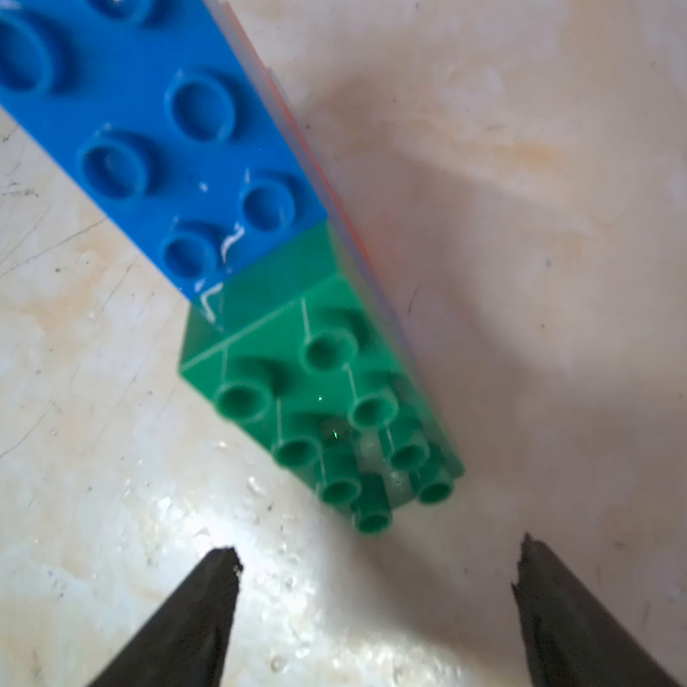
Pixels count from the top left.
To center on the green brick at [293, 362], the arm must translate left.
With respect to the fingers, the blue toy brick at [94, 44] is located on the left.
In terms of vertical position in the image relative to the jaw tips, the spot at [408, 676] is further down.
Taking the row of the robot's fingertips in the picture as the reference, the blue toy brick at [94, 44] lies above it.
